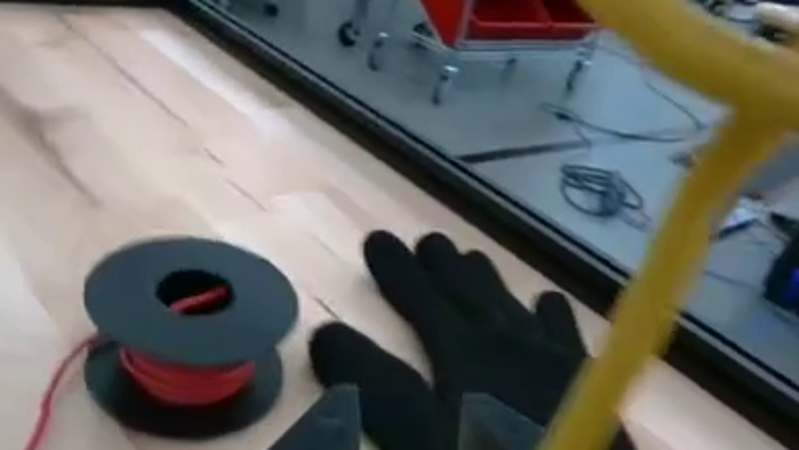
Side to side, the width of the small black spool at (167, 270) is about 5 centimetres.
